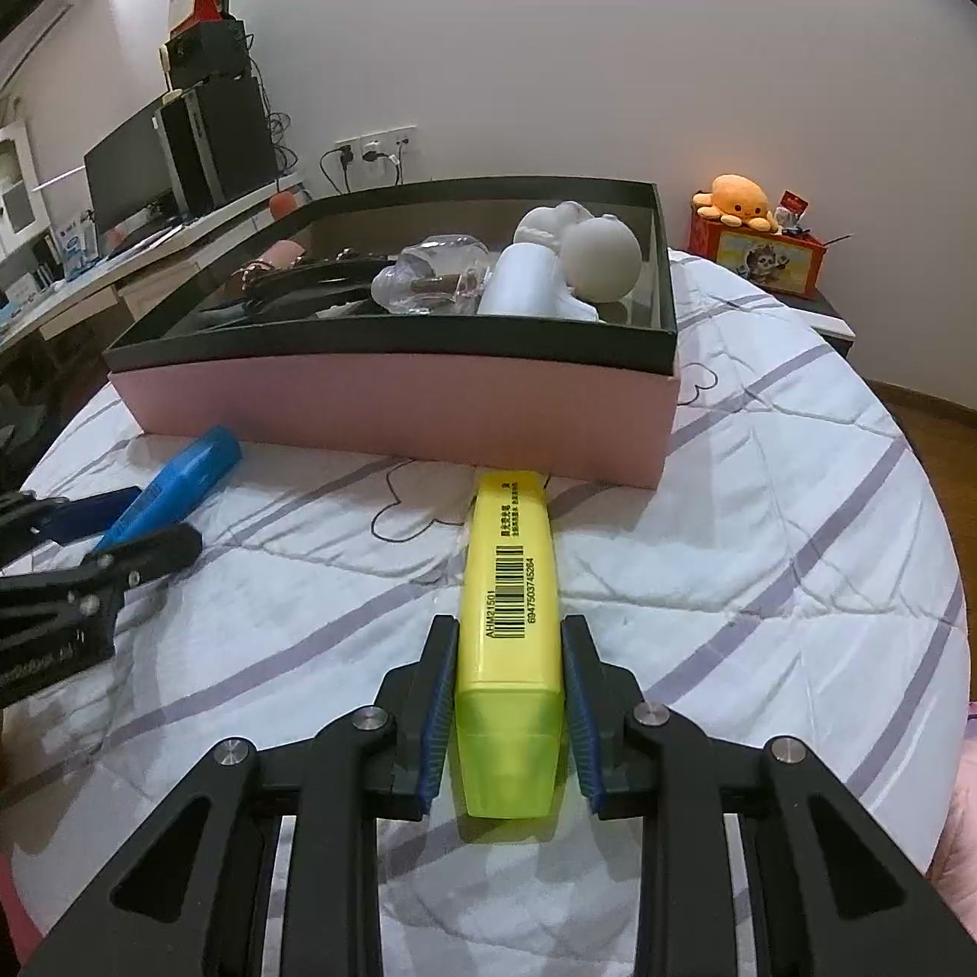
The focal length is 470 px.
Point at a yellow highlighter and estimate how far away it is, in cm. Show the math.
Pixel: (508, 656)
Edge pixels: (459, 645), (559, 645)
Size in pixels = 559 - 459 = 100 px
Actual size: about 2.3 cm
Depth = focal length * actual size / size in pixels = 470 * 2.3 / 100 = 10.8 cm
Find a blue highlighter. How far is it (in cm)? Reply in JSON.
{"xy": [191, 476], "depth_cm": 15.8}
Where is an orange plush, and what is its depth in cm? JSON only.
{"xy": [733, 201], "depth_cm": 77.3}
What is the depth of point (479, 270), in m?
0.189
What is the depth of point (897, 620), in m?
0.106
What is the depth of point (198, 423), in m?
0.185
